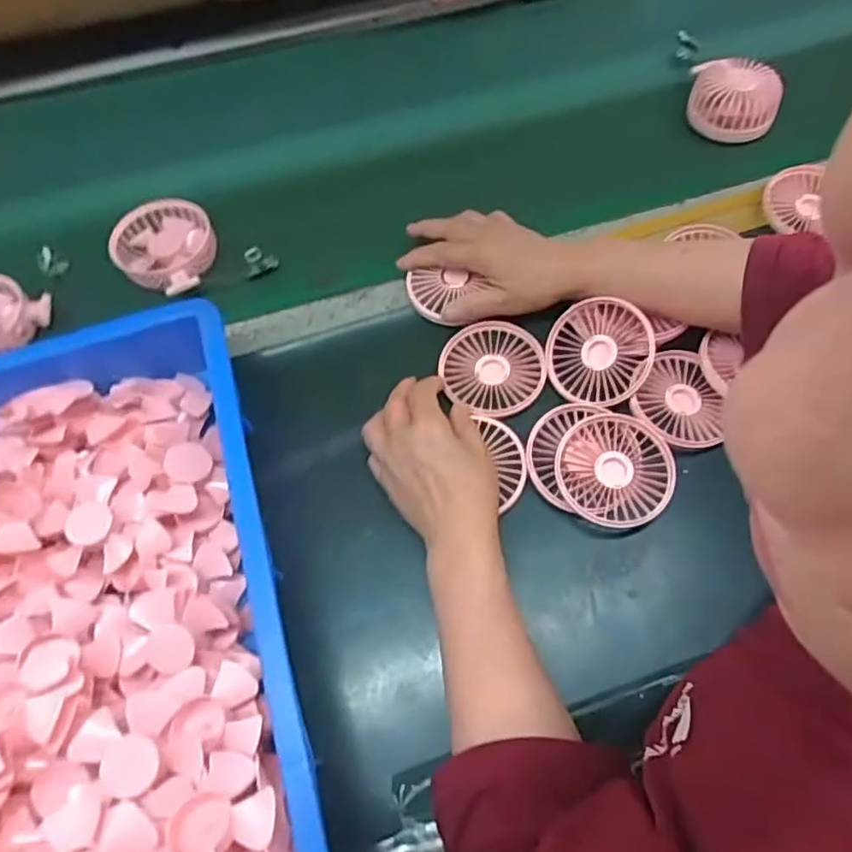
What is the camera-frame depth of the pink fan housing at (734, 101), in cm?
65.1
